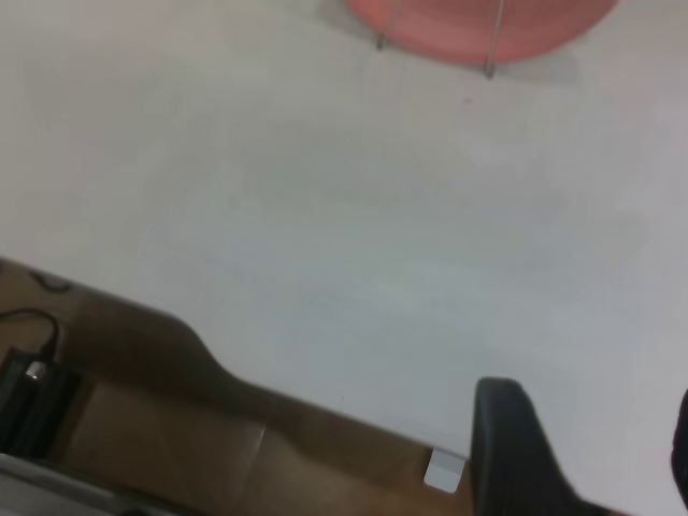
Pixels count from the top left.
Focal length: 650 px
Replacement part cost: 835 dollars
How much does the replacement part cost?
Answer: 835 dollars
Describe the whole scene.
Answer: A pale, mostly bare tabletop fills most of the view, with a reddish-pink round object at the top edge and thin metal wires in front of it. Below the table's edge is a brown floor with a black device and cable at the left and a small white block-like object near the bottom. Dark gripper fingers show at the lower right.
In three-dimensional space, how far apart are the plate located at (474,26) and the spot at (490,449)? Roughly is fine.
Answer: 44 centimetres
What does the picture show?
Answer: A mostly empty pale tabletop with a reddish-pink round object at its top edge, seen from above with dark gripper fingers at the lower right.
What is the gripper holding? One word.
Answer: Nothing
